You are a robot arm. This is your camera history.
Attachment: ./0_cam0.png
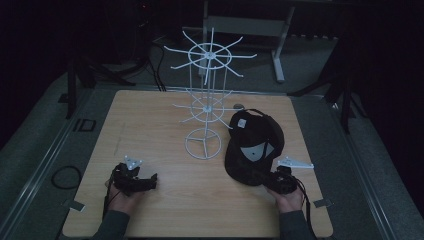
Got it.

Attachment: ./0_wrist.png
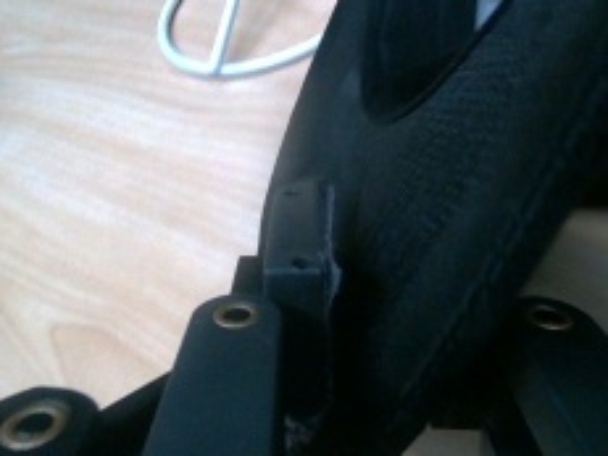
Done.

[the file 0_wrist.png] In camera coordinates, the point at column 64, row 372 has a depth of 202 mm.
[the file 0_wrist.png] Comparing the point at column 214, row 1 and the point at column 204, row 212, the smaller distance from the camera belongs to the point at column 204, row 212.
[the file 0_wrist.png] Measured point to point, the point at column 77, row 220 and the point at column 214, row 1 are 145 mm apart.
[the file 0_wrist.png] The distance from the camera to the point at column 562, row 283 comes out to 158 mm.
